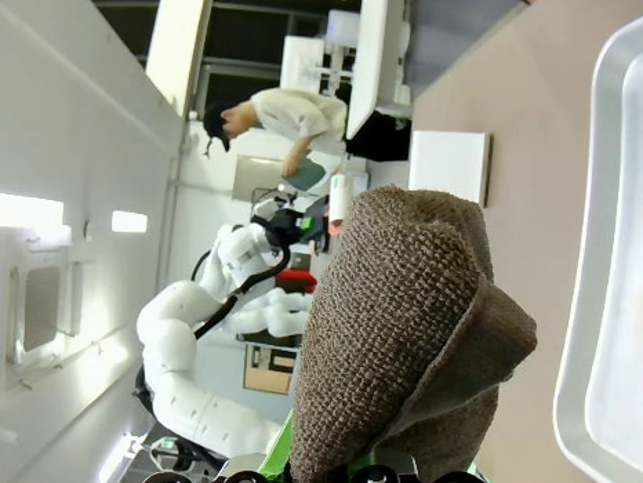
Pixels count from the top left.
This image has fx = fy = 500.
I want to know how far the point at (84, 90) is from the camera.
Estimated at 3.130 metres.
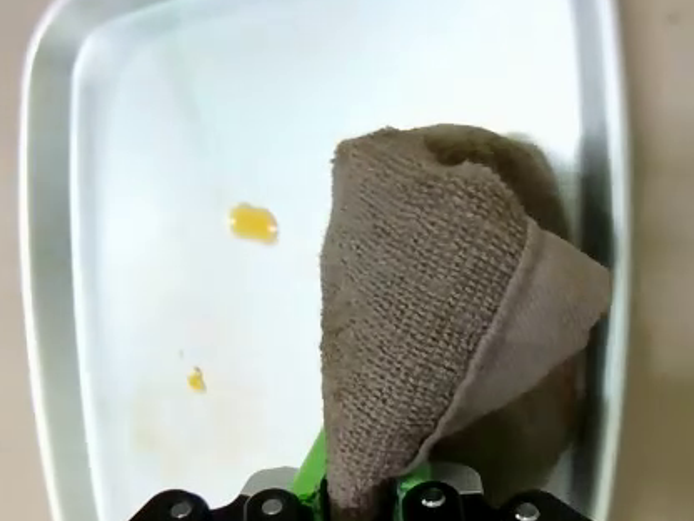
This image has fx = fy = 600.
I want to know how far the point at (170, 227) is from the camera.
Estimated at 0.280 metres.
